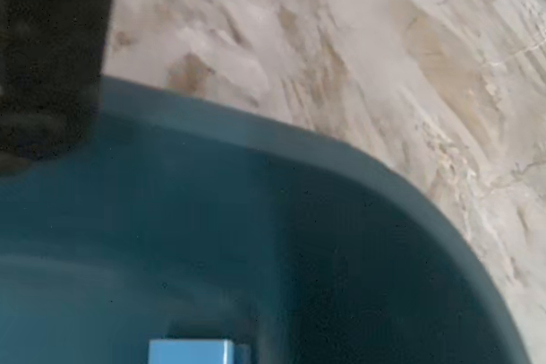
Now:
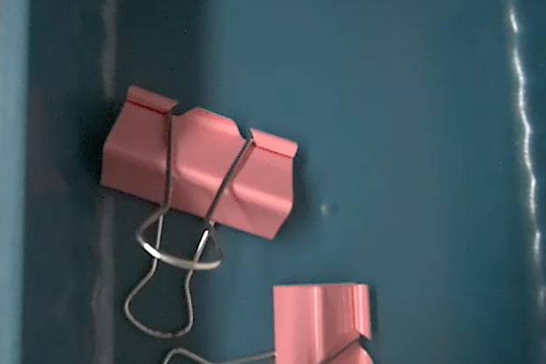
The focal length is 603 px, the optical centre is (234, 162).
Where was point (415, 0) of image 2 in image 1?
out of view
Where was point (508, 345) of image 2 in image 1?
out of view
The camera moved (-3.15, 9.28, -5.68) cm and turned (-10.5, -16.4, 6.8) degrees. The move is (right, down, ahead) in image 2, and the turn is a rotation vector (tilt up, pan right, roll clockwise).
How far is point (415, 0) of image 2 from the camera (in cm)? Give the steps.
Same point in image 1: out of view, so can't triangulate
Depth by eye ≈ 19.5 cm
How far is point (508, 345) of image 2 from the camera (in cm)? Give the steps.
Same point in image 1: out of view, so can't triangulate
Depth by eye ≈ 18.5 cm
